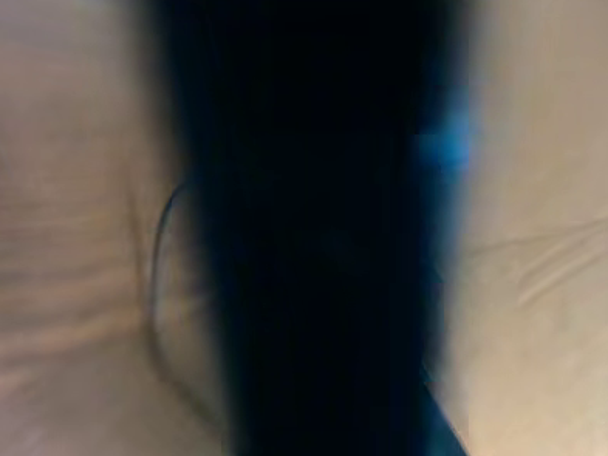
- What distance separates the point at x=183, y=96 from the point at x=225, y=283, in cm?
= 16.0
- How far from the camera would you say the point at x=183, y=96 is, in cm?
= 43.6
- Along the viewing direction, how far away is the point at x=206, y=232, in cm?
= 42.6
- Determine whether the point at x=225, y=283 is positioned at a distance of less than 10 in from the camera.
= no
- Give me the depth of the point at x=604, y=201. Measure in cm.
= 65.3
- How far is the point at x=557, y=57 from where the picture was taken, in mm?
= 662
